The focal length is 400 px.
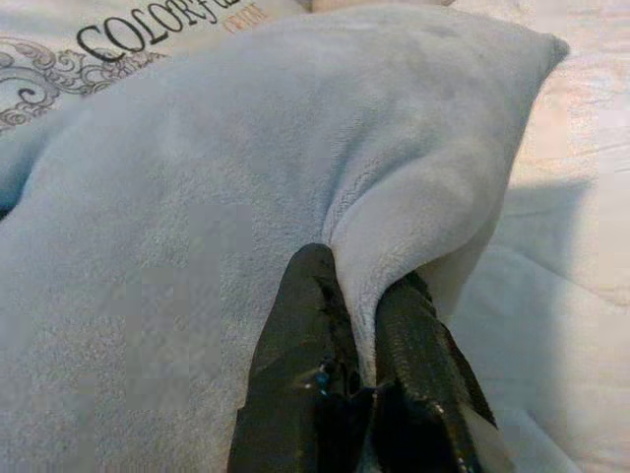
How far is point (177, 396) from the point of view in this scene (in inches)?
2.89

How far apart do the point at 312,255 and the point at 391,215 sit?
0.020m

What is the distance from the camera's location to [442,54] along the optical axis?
176mm

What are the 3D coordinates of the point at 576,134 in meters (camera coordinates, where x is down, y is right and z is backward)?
(-0.103, 0.269, -0.407)

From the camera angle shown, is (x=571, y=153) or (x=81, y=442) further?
(x=571, y=153)

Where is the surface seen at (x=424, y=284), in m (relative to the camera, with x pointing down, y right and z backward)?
(0.010, 0.021, -0.075)

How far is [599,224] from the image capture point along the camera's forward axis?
1.029 ft

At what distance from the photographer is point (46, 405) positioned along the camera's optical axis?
69 millimetres

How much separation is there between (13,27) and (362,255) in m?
0.575

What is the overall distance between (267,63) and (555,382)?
0.840 ft

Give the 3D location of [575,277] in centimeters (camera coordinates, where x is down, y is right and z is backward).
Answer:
(3.2, 19.2, -29.1)

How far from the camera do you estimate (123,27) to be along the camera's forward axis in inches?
21.53

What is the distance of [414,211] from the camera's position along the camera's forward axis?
0.089 meters

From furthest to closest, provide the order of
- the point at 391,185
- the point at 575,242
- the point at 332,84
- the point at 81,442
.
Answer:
the point at 575,242 > the point at 332,84 > the point at 391,185 > the point at 81,442

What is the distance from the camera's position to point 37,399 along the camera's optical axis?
0.069 meters

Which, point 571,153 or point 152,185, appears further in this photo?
point 571,153

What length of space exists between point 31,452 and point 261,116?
0.096m

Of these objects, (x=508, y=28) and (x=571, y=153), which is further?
(x=571, y=153)

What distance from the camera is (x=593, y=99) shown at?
0.440 m

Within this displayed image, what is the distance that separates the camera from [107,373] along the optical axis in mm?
74

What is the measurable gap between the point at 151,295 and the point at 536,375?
26.3 centimetres

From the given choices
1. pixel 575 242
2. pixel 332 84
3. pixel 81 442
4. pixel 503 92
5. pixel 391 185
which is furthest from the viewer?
pixel 575 242

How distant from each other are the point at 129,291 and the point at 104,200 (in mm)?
29
